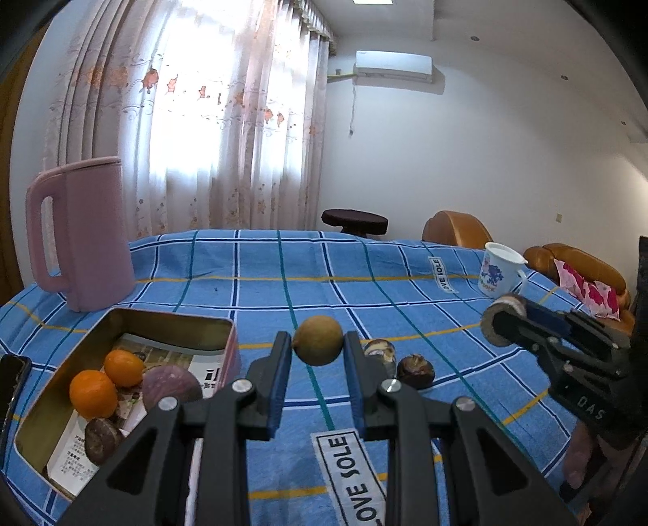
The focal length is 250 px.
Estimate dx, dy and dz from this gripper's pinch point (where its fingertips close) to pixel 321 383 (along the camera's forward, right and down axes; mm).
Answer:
(84, 5, 65)

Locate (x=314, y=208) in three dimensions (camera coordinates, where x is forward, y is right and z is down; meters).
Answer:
(2.503, -0.026, -0.702)

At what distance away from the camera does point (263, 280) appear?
15.35 inches

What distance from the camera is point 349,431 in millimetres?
167

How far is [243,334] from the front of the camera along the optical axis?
26.7cm

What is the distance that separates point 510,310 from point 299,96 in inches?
89.50

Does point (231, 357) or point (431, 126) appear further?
point (431, 126)

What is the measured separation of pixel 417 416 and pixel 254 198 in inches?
66.94

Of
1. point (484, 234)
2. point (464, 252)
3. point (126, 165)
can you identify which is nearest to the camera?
point (464, 252)

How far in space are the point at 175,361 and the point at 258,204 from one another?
157.9cm

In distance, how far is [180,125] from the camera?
89.2cm

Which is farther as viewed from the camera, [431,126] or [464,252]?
[431,126]

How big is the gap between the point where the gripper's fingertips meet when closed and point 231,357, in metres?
0.093

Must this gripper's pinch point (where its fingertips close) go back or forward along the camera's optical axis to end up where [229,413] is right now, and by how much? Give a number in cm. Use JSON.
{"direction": "back", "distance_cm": 6.8}

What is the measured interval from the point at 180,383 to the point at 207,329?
8.4 cm

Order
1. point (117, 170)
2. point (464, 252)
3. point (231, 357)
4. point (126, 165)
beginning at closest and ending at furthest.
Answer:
point (231, 357) < point (117, 170) < point (464, 252) < point (126, 165)

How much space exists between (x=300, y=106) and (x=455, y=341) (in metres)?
2.213

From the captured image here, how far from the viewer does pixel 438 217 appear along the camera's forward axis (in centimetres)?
164.7

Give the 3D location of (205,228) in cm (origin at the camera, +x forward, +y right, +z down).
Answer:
(127.5, -62.3, -27.1)

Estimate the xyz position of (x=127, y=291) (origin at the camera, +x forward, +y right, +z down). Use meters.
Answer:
(0.307, -0.297, 0.024)

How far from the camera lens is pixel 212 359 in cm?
22.1

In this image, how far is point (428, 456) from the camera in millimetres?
46

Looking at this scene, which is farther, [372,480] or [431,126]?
[431,126]

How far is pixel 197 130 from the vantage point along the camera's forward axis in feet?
3.258

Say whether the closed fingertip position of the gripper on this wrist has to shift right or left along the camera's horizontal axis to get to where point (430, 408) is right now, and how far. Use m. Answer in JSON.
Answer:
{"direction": "right", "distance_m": 0.038}

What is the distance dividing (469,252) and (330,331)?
1.786ft

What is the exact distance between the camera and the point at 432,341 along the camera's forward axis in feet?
0.930
